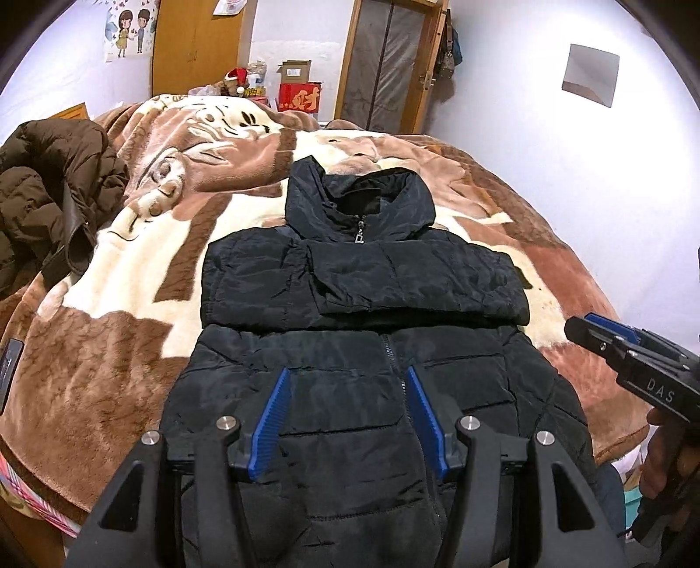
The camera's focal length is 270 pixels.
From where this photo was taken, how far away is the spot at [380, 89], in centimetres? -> I'd say 233.3 cm.
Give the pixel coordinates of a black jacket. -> [368, 306]
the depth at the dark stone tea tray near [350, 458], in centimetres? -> I don't see a dark stone tea tray.
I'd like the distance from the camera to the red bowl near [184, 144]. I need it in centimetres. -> No red bowl in view, so I can't say.
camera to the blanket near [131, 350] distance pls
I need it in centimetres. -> Roughly 27.9 cm from the viewpoint.
